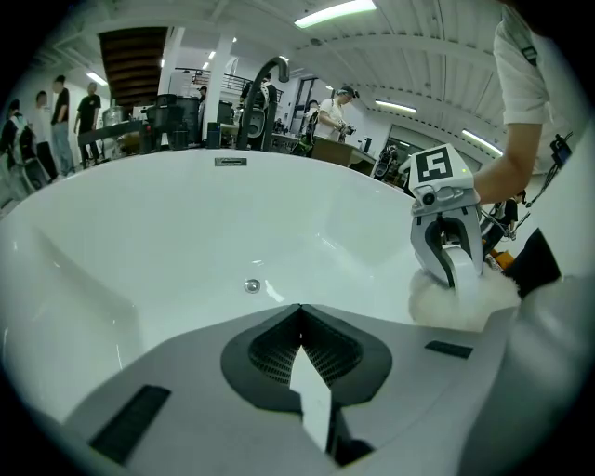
**Question:** depth check: the spot at pixel column 304, row 170 vs the spot at pixel column 215, row 208, which is farther
Use a full sentence.
**Answer:** Between the spot at pixel column 304, row 170 and the spot at pixel column 215, row 208, the more distant from the lens is the spot at pixel column 304, row 170.

**Question:** quick q: the spot at pixel column 201, row 170 under 20 cm from the cam?
**Answer:** no

**Question:** Using depth, how far is the spot at pixel column 177, row 278 from the spot at pixel column 201, row 170? Use a full sentence.
**Answer:** distance from the spot at pixel column 177, row 278 to the spot at pixel column 201, row 170 is roughly 38.6 cm

**Question:** Looking at this photo, what's the depth of the spot at pixel column 321, row 201? Use a full sentence.
**Answer:** The range from the camera to the spot at pixel column 321, row 201 is 81.3 cm.

**Question:** What's the 3D distance the spot at pixel column 215, row 208 to the spot at pixel column 304, row 170? Use a full sentence.
**Answer:** Measured in 3D, the distance from the spot at pixel column 215, row 208 to the spot at pixel column 304, row 170 is 42.9 cm.

**Question:** Determine whether the spot at pixel column 284, row 167 or the spot at pixel column 177, row 278 is closer to the camera. Use a full sentence.
**Answer:** Between the spot at pixel column 284, row 167 and the spot at pixel column 177, row 278, the one closer to the camera is the spot at pixel column 177, row 278.

**Question:** Judge whether the spot at pixel column 215, row 231 lies more than 80 cm away from the camera.
**Answer:** no

**Question:** The spot at pixel column 321, row 201 and the spot at pixel column 215, row 231: distance? Use a full sentence.
**Answer:** The actual distance between the spot at pixel column 321, row 201 and the spot at pixel column 215, row 231 is close to 58.9 cm.

